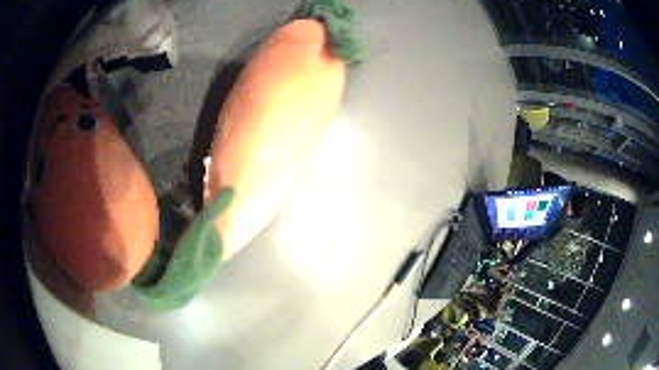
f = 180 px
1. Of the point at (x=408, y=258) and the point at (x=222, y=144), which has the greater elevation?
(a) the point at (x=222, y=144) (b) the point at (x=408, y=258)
(a)
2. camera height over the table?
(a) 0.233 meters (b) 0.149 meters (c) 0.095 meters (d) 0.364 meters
(b)
